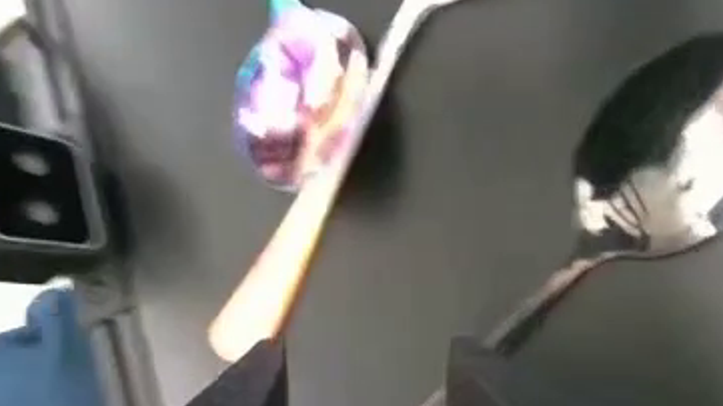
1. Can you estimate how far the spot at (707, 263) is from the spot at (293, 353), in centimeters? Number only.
11.4
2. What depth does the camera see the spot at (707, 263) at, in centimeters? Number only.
15.7
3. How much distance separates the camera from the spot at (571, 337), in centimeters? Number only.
16.6
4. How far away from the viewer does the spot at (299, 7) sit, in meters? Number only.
0.210
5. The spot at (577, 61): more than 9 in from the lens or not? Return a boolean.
False
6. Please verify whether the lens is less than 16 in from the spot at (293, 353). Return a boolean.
True
